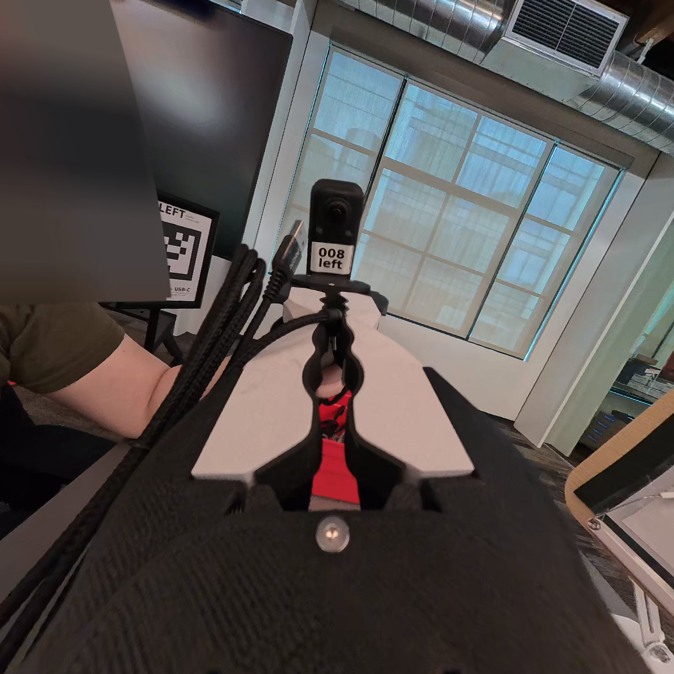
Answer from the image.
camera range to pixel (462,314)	3072 mm
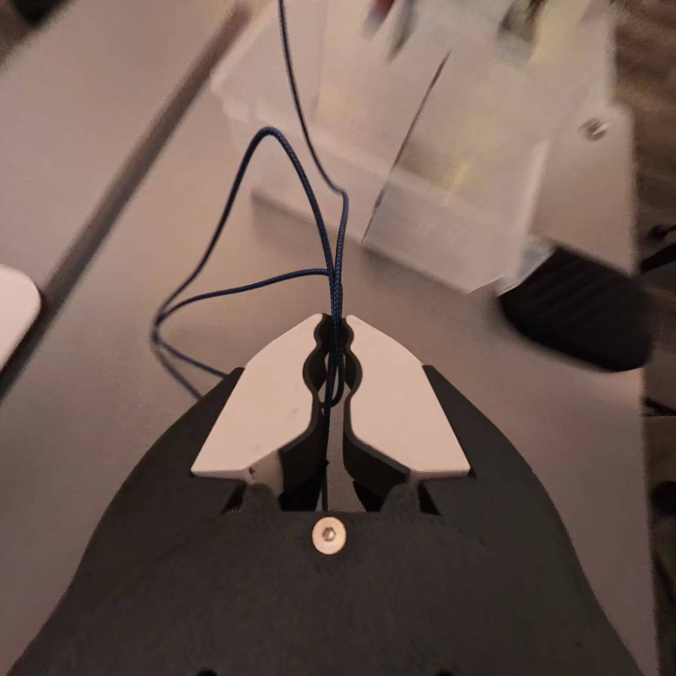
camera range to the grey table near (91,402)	227 mm
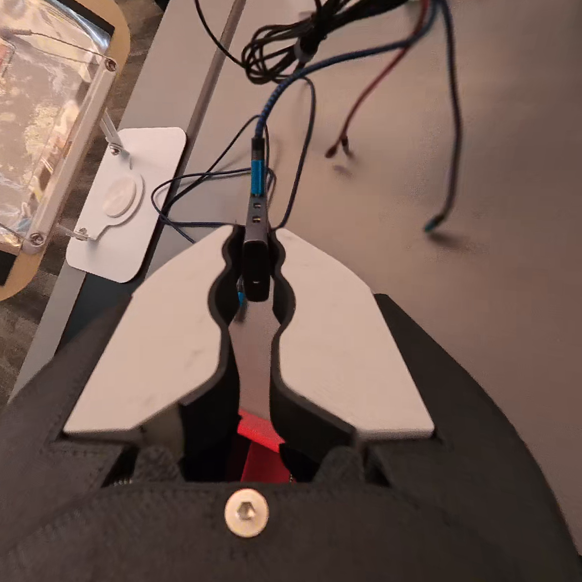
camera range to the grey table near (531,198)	293 mm
